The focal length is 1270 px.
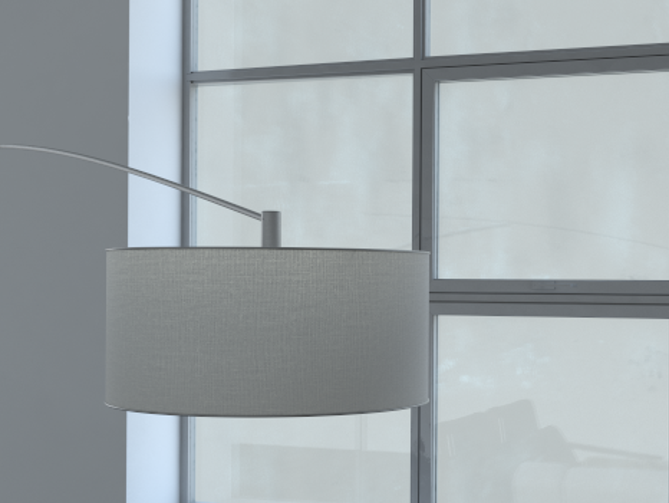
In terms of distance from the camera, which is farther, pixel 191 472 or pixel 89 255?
pixel 191 472

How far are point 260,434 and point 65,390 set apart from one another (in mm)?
11418

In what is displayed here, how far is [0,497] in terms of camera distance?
4526 millimetres

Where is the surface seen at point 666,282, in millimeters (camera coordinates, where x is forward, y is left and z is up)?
(3851, -1024, -94)

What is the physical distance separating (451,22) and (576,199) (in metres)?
3.16

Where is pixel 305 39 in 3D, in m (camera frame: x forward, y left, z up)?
(17.28, 0.38, 2.84)

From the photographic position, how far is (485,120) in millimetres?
18412

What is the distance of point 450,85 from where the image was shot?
706 inches

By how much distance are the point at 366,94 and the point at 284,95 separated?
1.45 metres

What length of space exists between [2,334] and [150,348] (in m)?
3.10

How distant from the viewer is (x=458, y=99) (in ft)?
58.5

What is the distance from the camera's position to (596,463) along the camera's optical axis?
1839 centimetres

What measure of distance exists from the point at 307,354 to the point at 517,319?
16.8 meters

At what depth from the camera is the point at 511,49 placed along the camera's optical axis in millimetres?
18694

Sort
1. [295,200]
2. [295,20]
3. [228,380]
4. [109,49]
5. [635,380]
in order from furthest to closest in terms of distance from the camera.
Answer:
1. [635,380]
2. [295,20]
3. [295,200]
4. [109,49]
5. [228,380]

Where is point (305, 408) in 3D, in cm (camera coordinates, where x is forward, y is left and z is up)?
(153, 3, -19)

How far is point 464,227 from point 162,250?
16.2m

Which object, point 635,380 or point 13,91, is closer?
point 13,91

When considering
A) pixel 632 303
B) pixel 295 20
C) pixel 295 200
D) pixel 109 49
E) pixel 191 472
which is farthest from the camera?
pixel 295 20

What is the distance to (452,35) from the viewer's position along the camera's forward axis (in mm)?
18285

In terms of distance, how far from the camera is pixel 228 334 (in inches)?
60.3

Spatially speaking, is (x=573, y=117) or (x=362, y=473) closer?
(x=362, y=473)

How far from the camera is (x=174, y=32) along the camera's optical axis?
4587 millimetres
